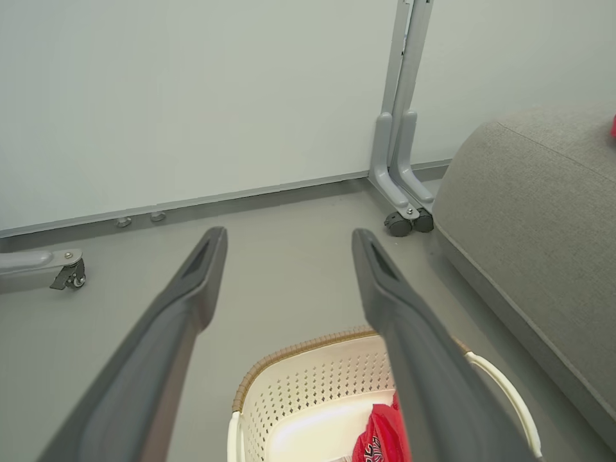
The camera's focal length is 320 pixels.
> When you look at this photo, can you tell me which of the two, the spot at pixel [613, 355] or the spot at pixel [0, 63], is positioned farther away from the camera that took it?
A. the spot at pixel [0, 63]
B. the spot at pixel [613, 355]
A
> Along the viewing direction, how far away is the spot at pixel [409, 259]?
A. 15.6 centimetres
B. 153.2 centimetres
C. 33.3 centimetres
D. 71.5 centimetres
D
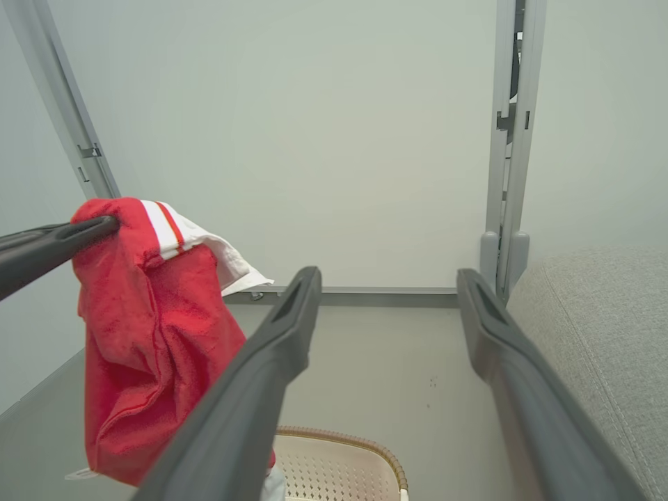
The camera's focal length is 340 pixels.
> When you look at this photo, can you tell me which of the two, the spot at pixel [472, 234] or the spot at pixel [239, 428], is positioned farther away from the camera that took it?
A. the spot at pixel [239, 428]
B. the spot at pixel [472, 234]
B
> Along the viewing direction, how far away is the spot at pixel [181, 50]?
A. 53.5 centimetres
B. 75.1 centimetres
B
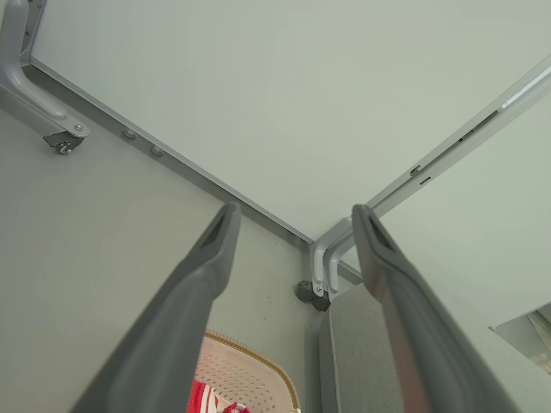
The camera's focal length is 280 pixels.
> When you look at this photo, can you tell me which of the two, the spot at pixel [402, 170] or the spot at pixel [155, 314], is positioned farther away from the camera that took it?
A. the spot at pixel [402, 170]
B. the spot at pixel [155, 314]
A
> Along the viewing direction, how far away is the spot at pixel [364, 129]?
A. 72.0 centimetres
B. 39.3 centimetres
A
